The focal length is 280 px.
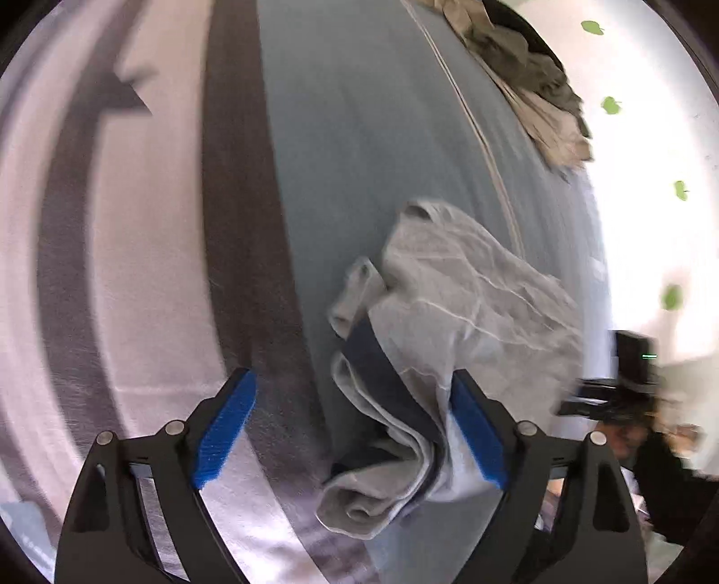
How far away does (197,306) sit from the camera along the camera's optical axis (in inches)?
3.38

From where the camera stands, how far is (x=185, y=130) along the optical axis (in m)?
0.081

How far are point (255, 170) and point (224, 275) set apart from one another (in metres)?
0.043

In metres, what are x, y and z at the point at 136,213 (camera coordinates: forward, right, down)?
(0.074, -0.077, -0.030)

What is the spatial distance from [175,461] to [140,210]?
82 mm

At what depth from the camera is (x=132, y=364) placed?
2.84 inches

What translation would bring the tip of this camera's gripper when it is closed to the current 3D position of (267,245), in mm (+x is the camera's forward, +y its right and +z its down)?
(-30, -32, -54)

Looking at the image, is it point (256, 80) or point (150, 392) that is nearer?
point (150, 392)

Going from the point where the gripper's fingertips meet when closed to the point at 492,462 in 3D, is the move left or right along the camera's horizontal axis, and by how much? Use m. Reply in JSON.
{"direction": "right", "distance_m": 0.040}

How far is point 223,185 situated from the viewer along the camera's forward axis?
0.304 ft

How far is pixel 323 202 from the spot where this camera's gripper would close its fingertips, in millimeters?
78

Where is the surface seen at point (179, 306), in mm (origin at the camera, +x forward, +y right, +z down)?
(83, -59, 3)

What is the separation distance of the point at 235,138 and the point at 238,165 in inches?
0.53

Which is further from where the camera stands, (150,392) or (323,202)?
(323,202)

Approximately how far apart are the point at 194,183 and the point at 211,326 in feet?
0.174

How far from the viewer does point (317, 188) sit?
115 millimetres

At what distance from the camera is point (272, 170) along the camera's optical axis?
0.101 metres

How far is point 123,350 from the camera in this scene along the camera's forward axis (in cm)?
7.1

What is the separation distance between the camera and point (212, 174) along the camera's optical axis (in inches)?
3.58

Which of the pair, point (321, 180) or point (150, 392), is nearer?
point (150, 392)

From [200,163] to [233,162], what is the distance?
1.3cm

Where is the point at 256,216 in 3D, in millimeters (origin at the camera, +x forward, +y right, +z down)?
(99, -36, -30)

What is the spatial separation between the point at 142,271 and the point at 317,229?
71 millimetres

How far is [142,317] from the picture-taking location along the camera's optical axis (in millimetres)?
75
